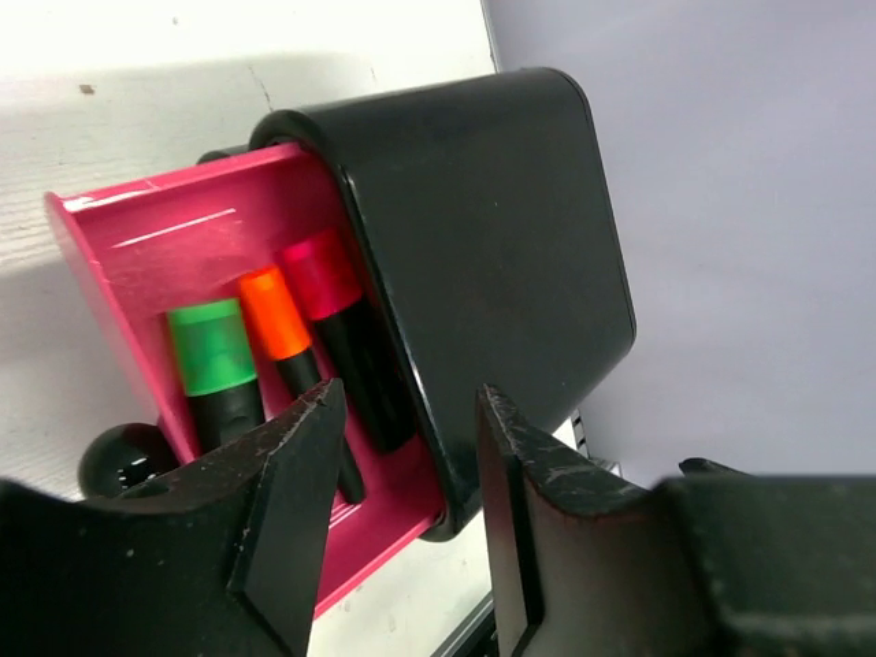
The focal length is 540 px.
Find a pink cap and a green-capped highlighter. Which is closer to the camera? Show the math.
Pink cap: at (320, 273), depth ≈ 22.8 cm
Green-capped highlighter: at (208, 331), depth ≈ 19.3 cm
Depths: 19.3 < 22.8
Closer: green-capped highlighter
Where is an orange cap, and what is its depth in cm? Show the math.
Position in the image: (278, 322)
Edges: (254, 272), (293, 355)
Apparent size = √((293 − 254)² + (355 − 272)²) = 92 px
True size ≈ 3.6 cm
Depth = focal length × true size / apparent size = 540 × 3.6 / 92 = 21.1 cm
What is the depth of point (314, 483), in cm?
10.6
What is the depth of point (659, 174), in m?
0.544
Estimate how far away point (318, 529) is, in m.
0.111
